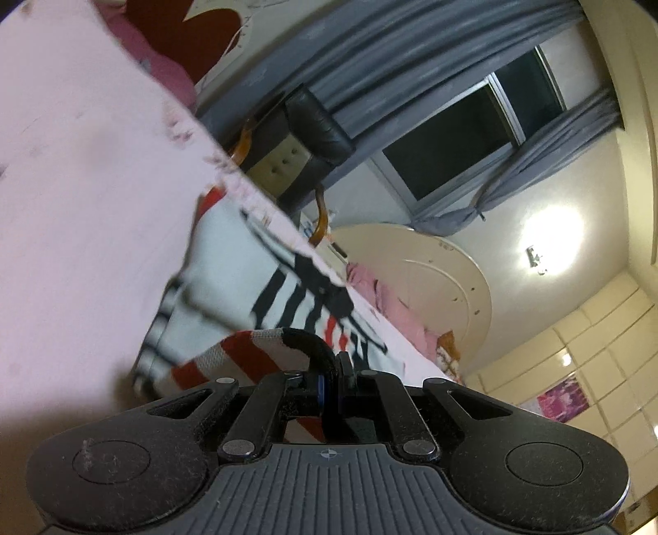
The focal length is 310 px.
- How much farther from the viewer is the spot at pixel x=466, y=346 than the spot at pixel x=472, y=183 (m)? Digits only.
= 0.86
- The spot at pixel x=158, y=383 — depth (m)? Digits only.
= 0.19
- Tell me which of the spot at pixel x=484, y=210 and the spot at pixel x=367, y=150 is more distant from the lens.
= spot at pixel x=484, y=210
- Next, the distance between the spot at pixel x=472, y=183 and the spot at pixel x=158, y=383. Measure in m. Digits only.
= 2.02
- Determine whether the spot at pixel x=484, y=292 is positioned at a distance of less than 4.8 m from the camera. (Y/N)
= Y.
- What's the range from the camera to the spot at pixel x=347, y=23 (m)? Digits only.
= 1.08
